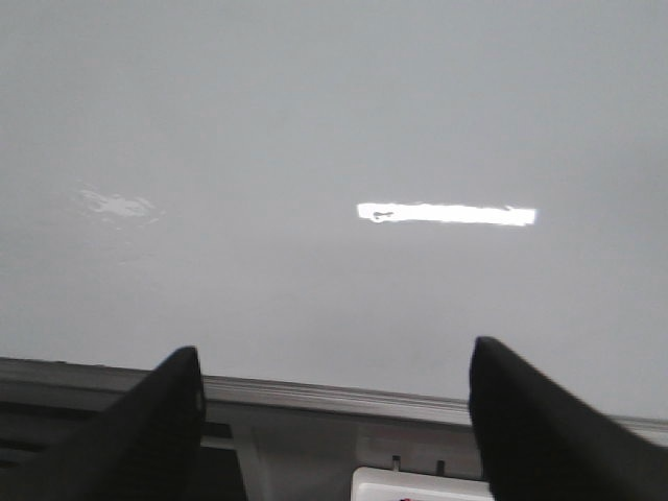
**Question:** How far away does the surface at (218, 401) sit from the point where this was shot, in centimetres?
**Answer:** 38.9 centimetres.

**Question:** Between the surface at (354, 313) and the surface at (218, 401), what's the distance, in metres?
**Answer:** 0.124 metres.

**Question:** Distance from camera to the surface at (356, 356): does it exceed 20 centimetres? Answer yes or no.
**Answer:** Yes.

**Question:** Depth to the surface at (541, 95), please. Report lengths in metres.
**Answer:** 0.348 metres.

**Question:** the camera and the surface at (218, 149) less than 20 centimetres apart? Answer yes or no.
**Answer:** No.

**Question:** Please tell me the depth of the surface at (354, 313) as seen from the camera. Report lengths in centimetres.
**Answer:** 37.5 centimetres.

